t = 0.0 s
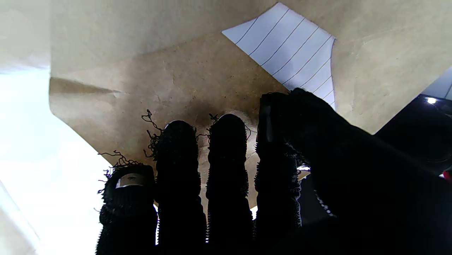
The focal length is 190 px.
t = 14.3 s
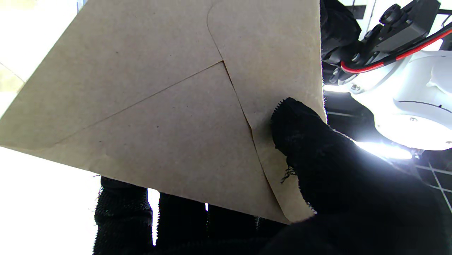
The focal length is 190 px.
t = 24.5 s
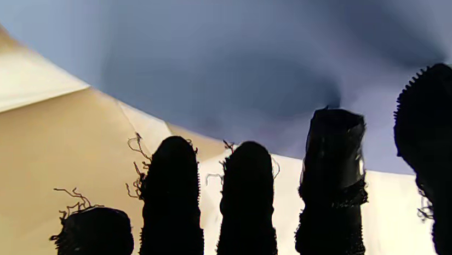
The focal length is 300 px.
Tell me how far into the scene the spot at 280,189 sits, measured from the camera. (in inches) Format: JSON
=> {"result_in": 17.9}
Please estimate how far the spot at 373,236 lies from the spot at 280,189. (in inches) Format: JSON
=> {"result_in": 10.0}
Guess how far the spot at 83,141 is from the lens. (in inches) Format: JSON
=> {"result_in": 13.4}
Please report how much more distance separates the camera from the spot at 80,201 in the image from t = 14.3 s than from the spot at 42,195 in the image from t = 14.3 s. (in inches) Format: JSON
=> {"result_in": 2.1}
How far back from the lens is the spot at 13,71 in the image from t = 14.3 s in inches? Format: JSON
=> {"result_in": 10.5}
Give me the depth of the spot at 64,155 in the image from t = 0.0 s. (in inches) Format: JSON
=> {"result_in": 14.8}
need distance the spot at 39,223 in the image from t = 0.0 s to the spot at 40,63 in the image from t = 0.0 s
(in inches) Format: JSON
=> {"result_in": 12.6}
